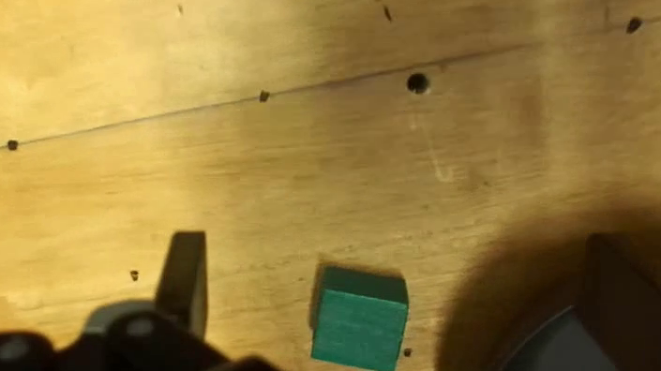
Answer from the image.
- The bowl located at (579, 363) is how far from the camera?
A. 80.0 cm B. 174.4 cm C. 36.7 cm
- C.
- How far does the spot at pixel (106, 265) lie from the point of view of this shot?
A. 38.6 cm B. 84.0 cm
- A.
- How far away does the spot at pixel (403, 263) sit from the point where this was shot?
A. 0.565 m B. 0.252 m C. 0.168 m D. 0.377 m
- D.
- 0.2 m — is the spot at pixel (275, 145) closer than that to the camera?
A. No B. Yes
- A.
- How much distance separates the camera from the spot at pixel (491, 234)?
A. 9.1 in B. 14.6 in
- B.
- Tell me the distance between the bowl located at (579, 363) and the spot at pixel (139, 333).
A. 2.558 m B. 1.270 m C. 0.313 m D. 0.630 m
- C.
